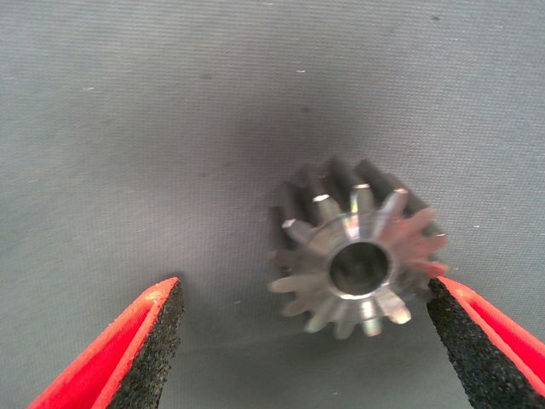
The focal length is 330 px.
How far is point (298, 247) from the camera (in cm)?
7.3
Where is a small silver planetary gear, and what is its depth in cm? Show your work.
Location: (354, 264)
Opposite edges: (355, 326), (365, 161)
Apparent size = sqrt((365 - 355)^2 + (326 - 161)^2) = 165 px
Real size ≈ 4.3 cm
Depth = focal length * real size / apparent size = 330 * 4.3 / 165 = 8.6 cm
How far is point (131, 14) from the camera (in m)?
0.07
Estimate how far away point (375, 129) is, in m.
0.09
